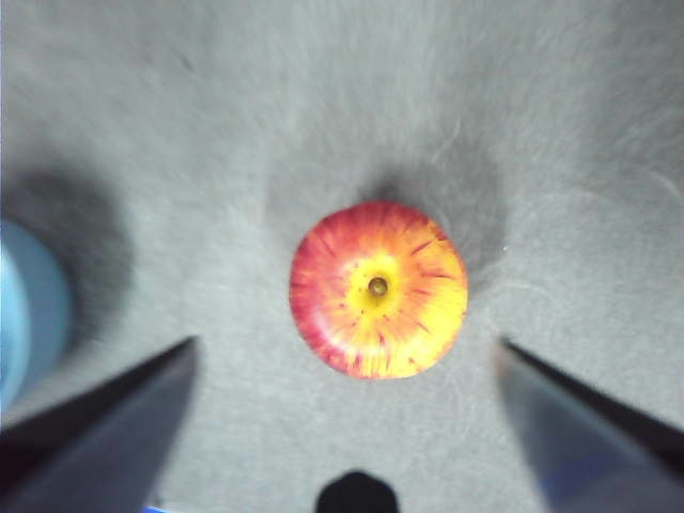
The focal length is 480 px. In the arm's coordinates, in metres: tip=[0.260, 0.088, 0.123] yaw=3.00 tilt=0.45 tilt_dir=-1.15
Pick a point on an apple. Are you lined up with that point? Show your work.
Apple: pixel (378, 278)
Going straight down, the gripper lands at: (380, 326)
Gap right in the image ≈ -0.001 m
Gap up in the image ≈ 0.018 m
Image right, in the arm's axes = (cos(yaw), sin(yaw)) = (cos(3.00), sin(3.00)) = (-0.990, 0.141)
Image up, in the arm's axes = (-sin(yaw), cos(yaw)) = (-0.141, -0.990)
Move = gap right × image right + gap up × image up = -0.001 × (-0.990, 0.141) + 0.018 × (-0.141, -0.990) = (-0.002, -0.018) m
Target = tip + move = (0.260, 0.088) + (-0.002, -0.018) = (0.258, 0.070) m
Length of the move = √((-0.002)² + (-0.018)²) = 0.018 m
Lined up (within 0.02 m)? 0.018 < 0.02, so yes
